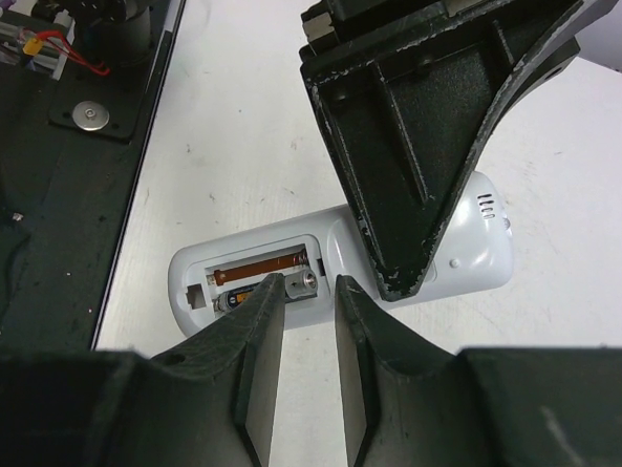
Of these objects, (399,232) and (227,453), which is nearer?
(227,453)

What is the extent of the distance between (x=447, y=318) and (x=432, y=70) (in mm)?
346

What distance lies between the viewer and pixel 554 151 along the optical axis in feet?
1.835

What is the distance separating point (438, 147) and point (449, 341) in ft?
1.105

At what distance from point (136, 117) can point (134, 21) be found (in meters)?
0.080

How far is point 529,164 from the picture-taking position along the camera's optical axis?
21.14 inches

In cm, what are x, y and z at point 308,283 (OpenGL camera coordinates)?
(-0.1, -1.9, -16.0)

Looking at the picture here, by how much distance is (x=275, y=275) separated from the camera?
0.143 meters

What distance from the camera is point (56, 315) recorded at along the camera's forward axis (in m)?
0.324

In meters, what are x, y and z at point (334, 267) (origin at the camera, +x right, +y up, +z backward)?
(0.009, -0.013, -0.156)

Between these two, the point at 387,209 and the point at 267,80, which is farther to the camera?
the point at 267,80

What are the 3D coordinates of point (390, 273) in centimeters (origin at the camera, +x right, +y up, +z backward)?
(2.8, -1.4, -14.3)

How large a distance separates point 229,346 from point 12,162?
0.360 meters

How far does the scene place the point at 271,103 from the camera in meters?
0.442

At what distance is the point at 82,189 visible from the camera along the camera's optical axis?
35.7 cm

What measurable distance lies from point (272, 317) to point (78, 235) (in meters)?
0.299

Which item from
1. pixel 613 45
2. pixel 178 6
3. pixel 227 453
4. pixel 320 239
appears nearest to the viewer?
pixel 227 453

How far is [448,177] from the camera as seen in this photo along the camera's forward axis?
0.137m

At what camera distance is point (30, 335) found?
315 millimetres

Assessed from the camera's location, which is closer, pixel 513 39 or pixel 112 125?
pixel 513 39

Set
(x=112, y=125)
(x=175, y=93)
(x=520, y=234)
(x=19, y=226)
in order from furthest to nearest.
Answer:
(x=520, y=234) → (x=175, y=93) → (x=112, y=125) → (x=19, y=226)

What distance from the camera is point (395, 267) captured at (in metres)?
0.143

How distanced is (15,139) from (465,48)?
37.3 cm
